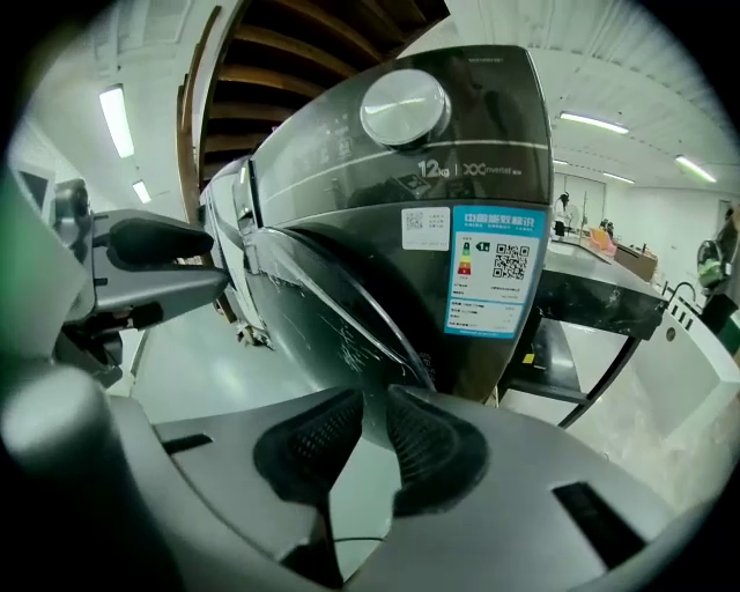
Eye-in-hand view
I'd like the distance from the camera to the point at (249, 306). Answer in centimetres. Depth: 81.7 cm.
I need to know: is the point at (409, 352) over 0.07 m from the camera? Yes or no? Yes
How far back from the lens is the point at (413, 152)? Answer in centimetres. Roughly 11.3 cm.
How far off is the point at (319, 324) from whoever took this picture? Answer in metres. That's 0.196 m.
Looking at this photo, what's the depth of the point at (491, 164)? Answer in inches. I'd estimate 3.6 in.
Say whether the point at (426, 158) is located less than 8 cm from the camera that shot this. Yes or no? No
